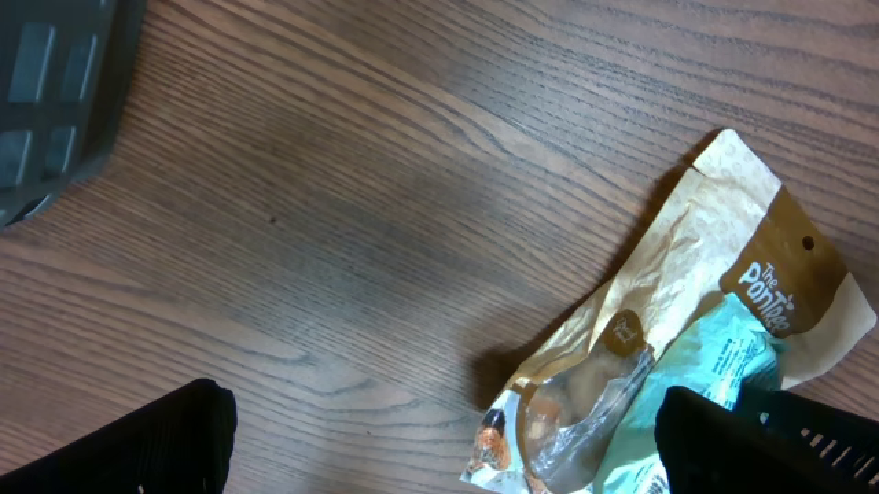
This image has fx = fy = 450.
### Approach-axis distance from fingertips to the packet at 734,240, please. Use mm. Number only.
130

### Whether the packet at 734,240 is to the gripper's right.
Yes.

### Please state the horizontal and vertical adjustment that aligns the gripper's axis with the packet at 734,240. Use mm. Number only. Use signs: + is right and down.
[147, 22]

